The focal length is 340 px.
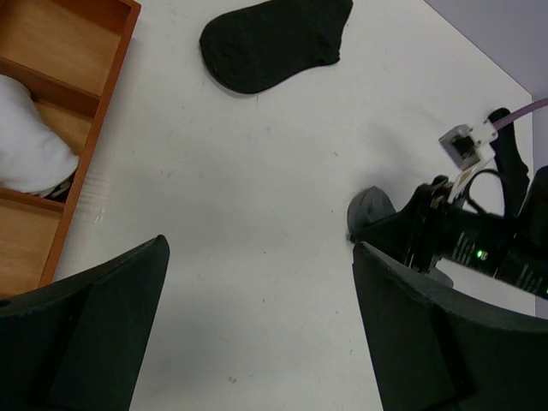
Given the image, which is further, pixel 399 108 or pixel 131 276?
pixel 399 108

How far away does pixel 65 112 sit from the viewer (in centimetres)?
27.2

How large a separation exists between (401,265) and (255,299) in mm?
263

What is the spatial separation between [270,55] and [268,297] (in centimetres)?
27.1

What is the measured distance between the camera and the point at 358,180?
17.85 inches

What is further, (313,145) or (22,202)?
(313,145)

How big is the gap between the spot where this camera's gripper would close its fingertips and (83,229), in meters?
0.195

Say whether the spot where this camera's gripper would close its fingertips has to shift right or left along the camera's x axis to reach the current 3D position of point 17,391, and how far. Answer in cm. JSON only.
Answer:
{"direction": "left", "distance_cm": 4.4}

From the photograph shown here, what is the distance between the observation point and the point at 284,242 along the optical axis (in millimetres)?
381

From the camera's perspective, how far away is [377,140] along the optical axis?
481 millimetres

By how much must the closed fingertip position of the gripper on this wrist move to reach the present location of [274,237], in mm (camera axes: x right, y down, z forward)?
(8, 16, 225)

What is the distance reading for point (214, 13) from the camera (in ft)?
1.165

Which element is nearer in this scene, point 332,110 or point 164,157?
point 164,157

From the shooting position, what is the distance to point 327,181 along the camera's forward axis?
0.423 m

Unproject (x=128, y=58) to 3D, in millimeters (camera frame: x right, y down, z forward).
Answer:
(-132, -136, 304)

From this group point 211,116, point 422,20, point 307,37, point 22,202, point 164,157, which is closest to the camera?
point 22,202

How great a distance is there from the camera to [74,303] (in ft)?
0.257

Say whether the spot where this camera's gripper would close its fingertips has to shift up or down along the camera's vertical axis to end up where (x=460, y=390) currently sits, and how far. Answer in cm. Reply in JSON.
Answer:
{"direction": "down", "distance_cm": 2.0}

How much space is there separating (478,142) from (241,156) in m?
0.232

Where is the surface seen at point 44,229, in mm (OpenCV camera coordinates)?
(-177, 17, 258)

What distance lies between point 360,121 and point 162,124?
0.274m

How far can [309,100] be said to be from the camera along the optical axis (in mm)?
418

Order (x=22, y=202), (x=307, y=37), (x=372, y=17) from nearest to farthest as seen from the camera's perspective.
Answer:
(x=22, y=202) → (x=307, y=37) → (x=372, y=17)

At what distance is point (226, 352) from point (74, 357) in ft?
0.907

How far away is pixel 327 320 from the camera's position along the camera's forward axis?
405 mm

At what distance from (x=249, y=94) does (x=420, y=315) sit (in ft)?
1.082

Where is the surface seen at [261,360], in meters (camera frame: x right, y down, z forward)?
(-0.012, 0.162, 0.353)
